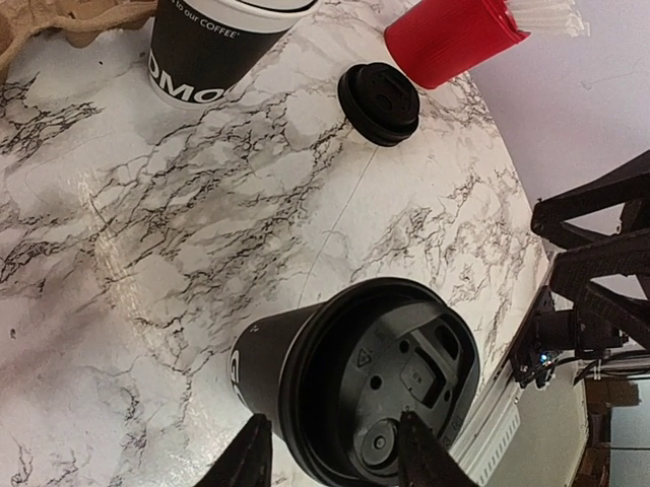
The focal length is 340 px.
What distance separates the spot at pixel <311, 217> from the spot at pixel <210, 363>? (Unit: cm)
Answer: Just about 12.6 cm.
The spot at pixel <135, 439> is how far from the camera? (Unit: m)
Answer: Somewhere near 0.152 m.
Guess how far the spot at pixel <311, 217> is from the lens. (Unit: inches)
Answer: Its depth is about 10.0 in.
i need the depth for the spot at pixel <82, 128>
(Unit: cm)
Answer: Maybe 16.4 cm.
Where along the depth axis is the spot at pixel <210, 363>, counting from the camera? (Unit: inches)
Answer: About 7.5 in from the camera.
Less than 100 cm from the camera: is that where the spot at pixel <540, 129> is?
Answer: yes
